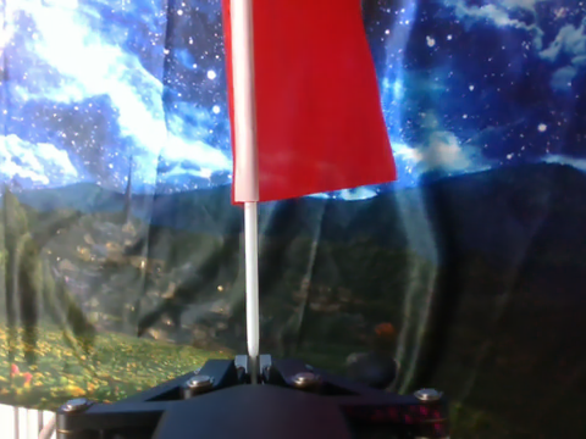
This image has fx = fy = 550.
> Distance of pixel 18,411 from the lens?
0.778 metres
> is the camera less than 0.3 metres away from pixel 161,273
No
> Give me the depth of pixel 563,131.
0.567 metres
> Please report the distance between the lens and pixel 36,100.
0.650 metres
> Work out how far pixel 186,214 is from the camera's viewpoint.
0.656 metres
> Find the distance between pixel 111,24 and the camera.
0.611 metres
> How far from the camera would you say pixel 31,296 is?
0.724 metres
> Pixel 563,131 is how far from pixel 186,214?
0.415 metres
